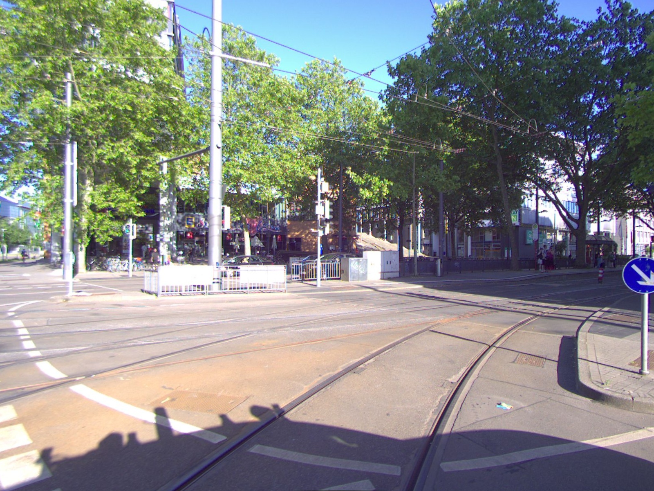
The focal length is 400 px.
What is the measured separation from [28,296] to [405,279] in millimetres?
13636

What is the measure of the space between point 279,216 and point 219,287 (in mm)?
54779

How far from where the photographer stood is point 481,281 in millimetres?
18824

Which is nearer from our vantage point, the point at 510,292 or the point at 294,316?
the point at 294,316

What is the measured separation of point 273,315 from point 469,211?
49.8m

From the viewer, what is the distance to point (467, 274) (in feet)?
69.7

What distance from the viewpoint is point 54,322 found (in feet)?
27.2

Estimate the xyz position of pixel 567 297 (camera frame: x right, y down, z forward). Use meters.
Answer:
(7.65, 1.60, 12.54)

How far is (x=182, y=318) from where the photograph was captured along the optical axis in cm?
881

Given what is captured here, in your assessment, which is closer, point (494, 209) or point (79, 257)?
point (79, 257)

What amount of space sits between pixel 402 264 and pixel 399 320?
14843 mm

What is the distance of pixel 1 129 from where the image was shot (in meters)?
26.3

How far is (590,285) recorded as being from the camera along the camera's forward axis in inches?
661

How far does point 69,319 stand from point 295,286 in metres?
8.05

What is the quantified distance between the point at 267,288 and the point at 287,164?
20758 millimetres

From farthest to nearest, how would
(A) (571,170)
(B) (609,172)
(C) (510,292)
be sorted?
(A) (571,170) > (B) (609,172) > (C) (510,292)

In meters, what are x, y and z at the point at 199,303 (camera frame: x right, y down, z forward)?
(-3.48, 1.53, 11.10)

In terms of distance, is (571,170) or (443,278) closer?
(443,278)

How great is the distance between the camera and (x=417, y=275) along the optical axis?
1996 cm

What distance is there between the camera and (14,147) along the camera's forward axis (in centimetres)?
3038

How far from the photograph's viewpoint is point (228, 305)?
1061 cm

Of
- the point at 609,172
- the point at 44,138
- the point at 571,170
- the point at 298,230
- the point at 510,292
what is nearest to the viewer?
the point at 510,292

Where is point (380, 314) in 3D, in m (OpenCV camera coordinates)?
(1.26, 1.52, 9.29)
